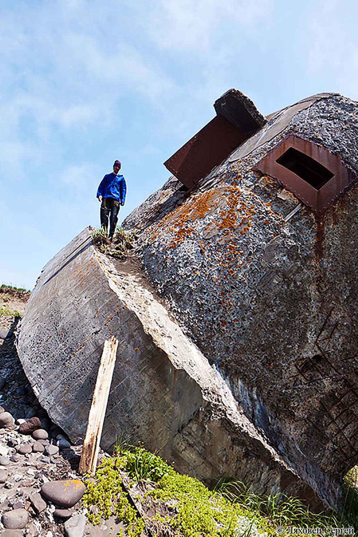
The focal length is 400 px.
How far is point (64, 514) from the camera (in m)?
3.072
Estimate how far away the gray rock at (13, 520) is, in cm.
291.8
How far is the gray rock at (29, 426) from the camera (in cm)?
408.2
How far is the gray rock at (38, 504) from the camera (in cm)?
311.5
